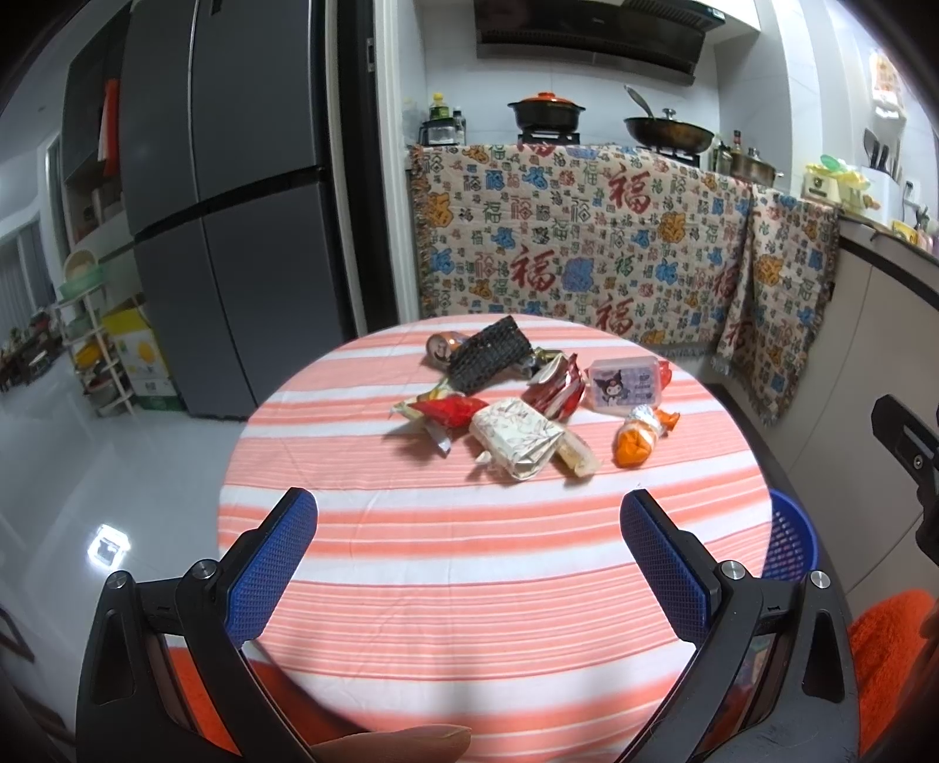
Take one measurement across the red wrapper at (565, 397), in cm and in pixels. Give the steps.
Real size ≈ 4.5 cm
Endpoints: (550, 378), (574, 409)
Size in the image = √((574 − 550)² + (409 − 378)²) = 39 px
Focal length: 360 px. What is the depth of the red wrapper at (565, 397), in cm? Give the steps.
Depth = focal length × real size ÷ size in the image = 360 × 4.5 ÷ 39 = 41.5 cm
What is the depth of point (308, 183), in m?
0.76
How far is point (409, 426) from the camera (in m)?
0.42
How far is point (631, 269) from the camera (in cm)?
88.3
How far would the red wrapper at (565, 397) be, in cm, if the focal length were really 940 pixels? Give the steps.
Depth = focal length × real size ÷ size in the image = 940 × 4.5 ÷ 39 = 108.5 cm
